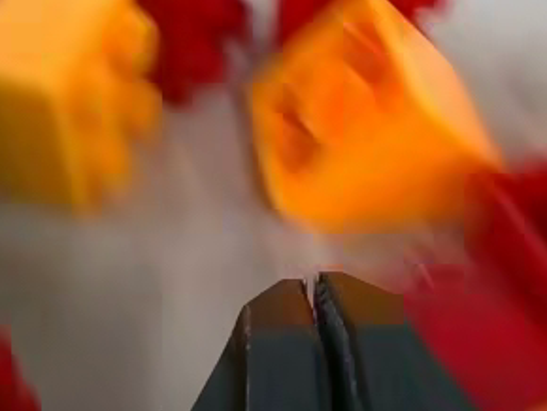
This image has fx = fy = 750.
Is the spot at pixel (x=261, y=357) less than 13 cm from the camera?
Yes.

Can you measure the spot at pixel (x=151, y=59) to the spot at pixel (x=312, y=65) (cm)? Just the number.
3.3

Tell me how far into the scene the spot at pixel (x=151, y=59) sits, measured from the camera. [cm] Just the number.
15.2

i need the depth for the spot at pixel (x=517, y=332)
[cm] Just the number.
11.1

